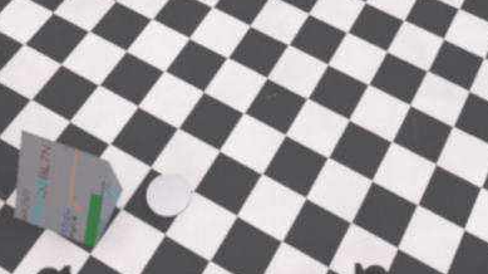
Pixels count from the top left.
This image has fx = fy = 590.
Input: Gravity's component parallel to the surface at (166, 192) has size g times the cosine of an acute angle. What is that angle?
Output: 90°
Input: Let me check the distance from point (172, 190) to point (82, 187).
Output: 4.6 centimetres
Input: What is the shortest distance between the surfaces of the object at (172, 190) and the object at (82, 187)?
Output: 1.2 centimetres
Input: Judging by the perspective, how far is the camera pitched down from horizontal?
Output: 66°
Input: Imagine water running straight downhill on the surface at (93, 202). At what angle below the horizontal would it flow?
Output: 51°
